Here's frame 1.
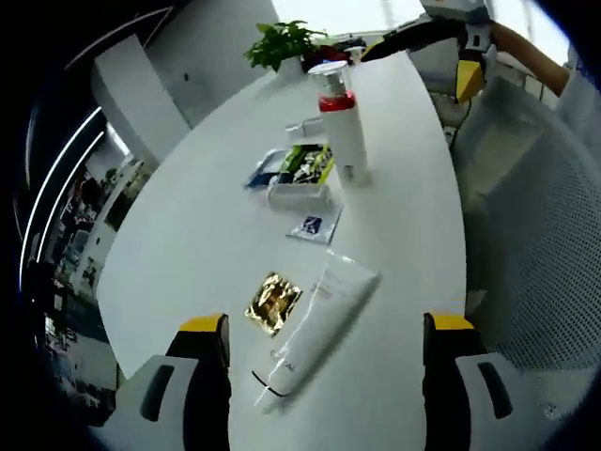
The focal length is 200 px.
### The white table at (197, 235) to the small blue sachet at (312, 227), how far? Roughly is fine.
Roughly 0.22m

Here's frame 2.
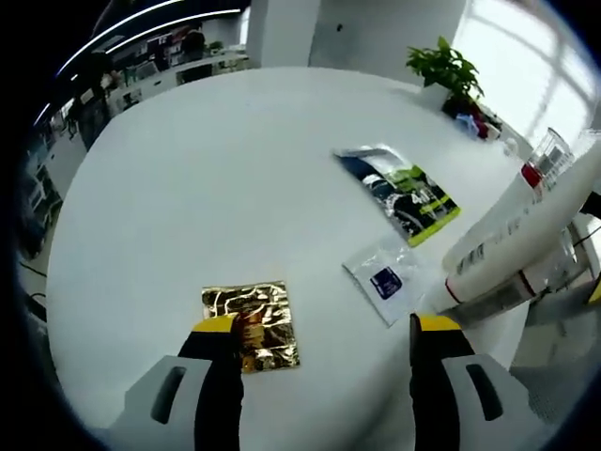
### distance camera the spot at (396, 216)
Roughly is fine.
Roughly 0.20m

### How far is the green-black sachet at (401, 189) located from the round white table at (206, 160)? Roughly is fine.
Roughly 0.24m

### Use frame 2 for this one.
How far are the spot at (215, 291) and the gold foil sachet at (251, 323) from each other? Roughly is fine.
Roughly 0.04m

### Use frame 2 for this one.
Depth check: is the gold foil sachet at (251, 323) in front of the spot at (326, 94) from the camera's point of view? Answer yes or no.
Yes

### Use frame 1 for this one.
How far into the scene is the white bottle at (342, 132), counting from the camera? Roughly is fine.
Roughly 0.20m

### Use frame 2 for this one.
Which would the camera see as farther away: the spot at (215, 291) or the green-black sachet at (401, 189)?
The green-black sachet at (401, 189)

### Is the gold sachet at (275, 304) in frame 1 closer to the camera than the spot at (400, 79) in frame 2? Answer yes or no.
Yes

